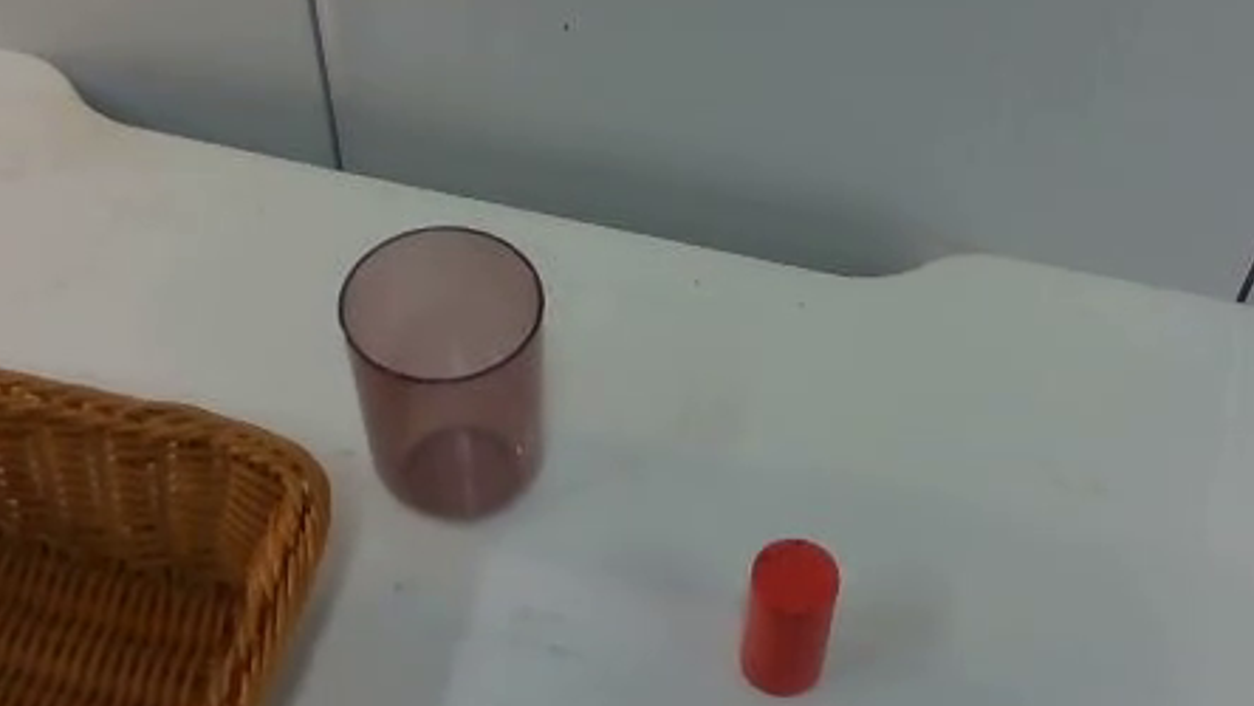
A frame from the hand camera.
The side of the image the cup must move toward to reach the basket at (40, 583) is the left.
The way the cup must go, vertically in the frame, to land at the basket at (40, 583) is down.
